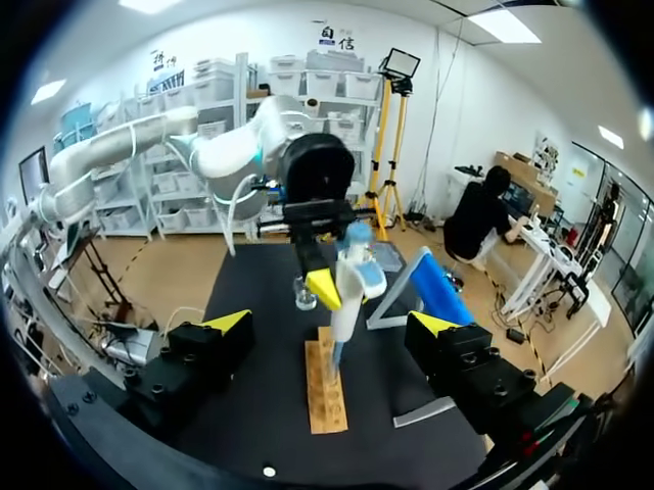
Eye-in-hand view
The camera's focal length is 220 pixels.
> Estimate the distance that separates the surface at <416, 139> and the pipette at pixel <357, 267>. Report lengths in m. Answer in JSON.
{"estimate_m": 2.59}
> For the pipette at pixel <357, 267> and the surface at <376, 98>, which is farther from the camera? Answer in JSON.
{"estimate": "surface at <376, 98>"}
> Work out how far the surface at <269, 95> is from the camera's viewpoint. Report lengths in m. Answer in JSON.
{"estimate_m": 1.44}
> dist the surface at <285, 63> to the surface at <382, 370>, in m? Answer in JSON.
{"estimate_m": 2.05}
